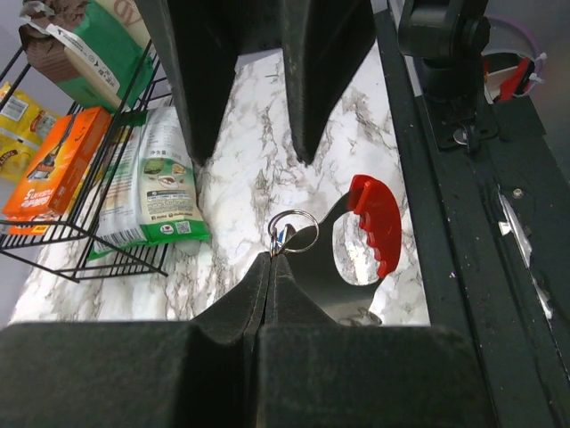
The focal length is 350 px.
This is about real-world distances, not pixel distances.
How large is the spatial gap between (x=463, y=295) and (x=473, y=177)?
142 millimetres

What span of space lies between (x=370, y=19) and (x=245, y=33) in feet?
0.22

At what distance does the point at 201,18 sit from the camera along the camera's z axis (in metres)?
0.17

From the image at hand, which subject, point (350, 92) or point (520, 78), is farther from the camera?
point (350, 92)

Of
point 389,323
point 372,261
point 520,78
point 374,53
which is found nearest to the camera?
point 389,323

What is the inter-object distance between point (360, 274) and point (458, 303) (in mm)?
106

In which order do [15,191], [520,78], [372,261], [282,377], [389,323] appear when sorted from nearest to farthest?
[282,377] < [389,323] < [372,261] < [520,78] < [15,191]

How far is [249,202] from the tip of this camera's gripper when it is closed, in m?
0.39

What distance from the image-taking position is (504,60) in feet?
1.57

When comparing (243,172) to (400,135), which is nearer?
(400,135)

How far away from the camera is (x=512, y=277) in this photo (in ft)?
1.12

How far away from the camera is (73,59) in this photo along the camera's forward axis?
44.9 cm

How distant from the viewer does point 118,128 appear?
555mm

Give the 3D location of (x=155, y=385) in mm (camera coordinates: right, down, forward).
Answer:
(-11, 14, 30)

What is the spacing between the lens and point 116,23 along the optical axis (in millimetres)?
521

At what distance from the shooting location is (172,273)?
52.1 centimetres

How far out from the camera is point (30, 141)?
2.199 feet

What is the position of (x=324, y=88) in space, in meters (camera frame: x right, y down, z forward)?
(0.016, -0.055, 0.148)

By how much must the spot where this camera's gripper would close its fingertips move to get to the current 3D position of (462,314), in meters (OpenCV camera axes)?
(0.182, 0.077, 0.197)

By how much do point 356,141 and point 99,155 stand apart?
35.9 centimetres

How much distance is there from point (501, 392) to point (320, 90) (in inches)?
12.31

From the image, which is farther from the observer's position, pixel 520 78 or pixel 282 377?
pixel 520 78

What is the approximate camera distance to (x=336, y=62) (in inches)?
6.09

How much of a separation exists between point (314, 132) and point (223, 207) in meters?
0.42

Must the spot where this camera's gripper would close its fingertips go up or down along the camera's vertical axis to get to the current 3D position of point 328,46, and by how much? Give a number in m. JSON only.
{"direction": "up", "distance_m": 0.089}

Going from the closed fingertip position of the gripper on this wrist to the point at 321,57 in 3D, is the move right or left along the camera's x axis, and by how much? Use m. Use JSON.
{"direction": "right", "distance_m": 0.020}

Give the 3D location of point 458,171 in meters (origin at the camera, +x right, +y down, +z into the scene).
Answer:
(0.207, -0.056, 0.420)
